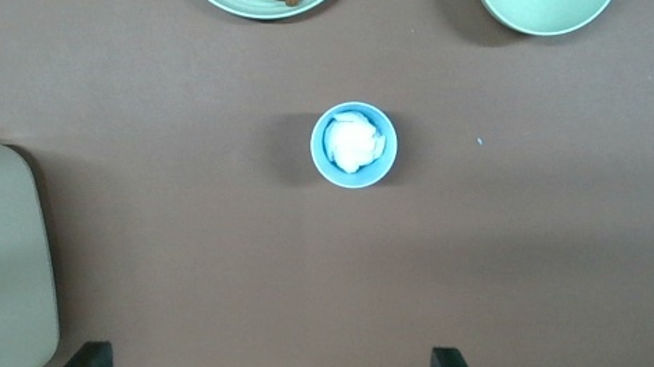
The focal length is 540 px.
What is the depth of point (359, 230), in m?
0.577
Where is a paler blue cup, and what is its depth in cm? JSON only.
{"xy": [372, 173], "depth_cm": 52.4}
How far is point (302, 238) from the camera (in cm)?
58.0
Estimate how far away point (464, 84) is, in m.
0.558
